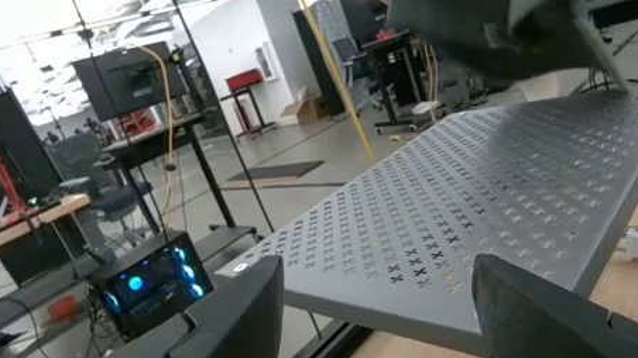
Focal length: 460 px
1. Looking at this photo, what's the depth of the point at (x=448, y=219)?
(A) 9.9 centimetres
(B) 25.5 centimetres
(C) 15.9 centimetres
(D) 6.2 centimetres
B
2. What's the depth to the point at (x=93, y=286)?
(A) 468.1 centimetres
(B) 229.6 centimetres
B
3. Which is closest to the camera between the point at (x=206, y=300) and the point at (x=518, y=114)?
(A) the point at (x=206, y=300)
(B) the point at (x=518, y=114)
A
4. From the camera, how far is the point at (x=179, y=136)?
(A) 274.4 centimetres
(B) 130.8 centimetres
A
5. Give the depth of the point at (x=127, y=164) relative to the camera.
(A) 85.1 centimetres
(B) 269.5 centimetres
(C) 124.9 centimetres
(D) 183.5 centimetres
B
